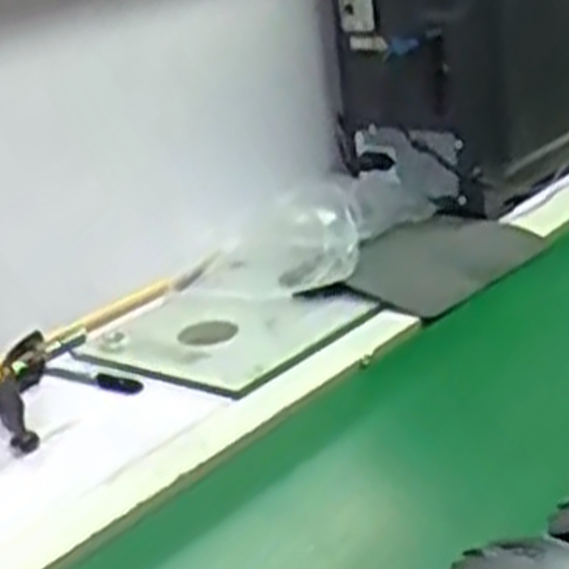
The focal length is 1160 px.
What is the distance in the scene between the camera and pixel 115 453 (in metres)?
0.893

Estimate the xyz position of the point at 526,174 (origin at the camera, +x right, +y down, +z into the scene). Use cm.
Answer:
(27.1, -12.3, 129.4)

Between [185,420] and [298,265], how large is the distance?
27.7 centimetres

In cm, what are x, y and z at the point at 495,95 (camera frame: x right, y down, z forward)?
(22.2, -19.8, 122.6)

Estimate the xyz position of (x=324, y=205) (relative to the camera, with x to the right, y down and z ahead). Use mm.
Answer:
(41, -79, 1183)

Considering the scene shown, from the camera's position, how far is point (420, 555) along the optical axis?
70.9 cm

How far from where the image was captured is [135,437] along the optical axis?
0.909m

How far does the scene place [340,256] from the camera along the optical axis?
1116mm

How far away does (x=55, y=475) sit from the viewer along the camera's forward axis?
34.52 inches

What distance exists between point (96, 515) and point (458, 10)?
631mm

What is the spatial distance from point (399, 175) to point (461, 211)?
0.078m

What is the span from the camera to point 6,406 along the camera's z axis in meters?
0.943

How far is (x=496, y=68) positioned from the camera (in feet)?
3.950

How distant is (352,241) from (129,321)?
233 mm

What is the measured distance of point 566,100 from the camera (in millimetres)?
1339

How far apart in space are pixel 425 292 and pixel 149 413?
0.917 feet

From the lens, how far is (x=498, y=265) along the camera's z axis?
1097 mm
